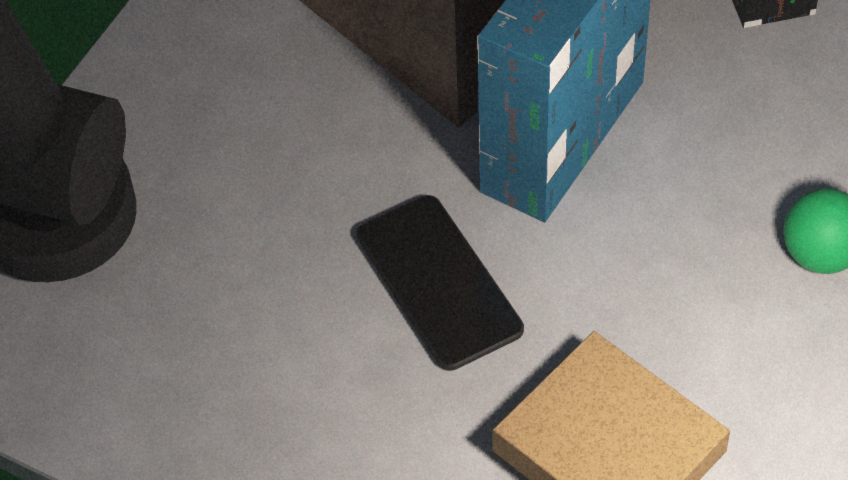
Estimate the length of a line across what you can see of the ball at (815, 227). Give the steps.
Actual size ≈ 6.3 cm
Edges: (815, 190), (815, 271)
Size in pixels = 271 − 190 = 81 px
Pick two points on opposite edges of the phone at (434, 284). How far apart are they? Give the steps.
Actual size ≈ 7.5 cm
Edges: (401, 306), (478, 257)
Size in pixels = √((478 − 401)² + (306 − 257)²) = 91 px
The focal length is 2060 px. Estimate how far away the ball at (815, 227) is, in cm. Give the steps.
Distance from the camera = focal length × actual size ÷ size in pixels = 2060 × 6.3 ÷ 81 = 160.2 cm
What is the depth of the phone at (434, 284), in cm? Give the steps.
Distance from the camera = focal length × actual size ÷ size in pixels = 2060 × 7.5 ÷ 91 = 169.8 cm
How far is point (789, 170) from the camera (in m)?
1.69
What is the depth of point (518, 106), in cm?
156.2
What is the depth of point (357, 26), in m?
1.75
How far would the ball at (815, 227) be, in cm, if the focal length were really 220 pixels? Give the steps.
Distance from the camera = focal length × actual size ÷ size in pixels = 220 × 6.3 ÷ 81 = 17.1 cm
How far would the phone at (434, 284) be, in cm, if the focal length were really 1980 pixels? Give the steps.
Distance from the camera = focal length × actual size ÷ size in pixels = 1980 × 7.5 ÷ 91 = 163.2 cm
